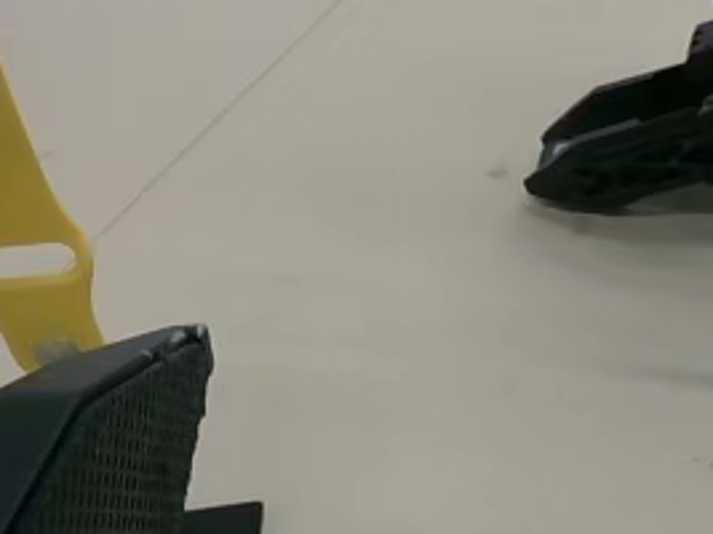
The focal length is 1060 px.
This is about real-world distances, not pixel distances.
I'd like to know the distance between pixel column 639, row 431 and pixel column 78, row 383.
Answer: roughly 24.5 centimeters
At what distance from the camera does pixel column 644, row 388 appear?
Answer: roughly 31.3 centimeters
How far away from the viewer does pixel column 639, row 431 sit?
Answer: roughly 30.1 centimeters
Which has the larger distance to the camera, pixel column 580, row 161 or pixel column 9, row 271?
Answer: pixel column 580, row 161
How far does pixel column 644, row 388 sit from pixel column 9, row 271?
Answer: roughly 18.3 centimeters
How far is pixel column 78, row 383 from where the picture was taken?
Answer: roughly 8.2 centimeters
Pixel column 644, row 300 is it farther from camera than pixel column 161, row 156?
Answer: no
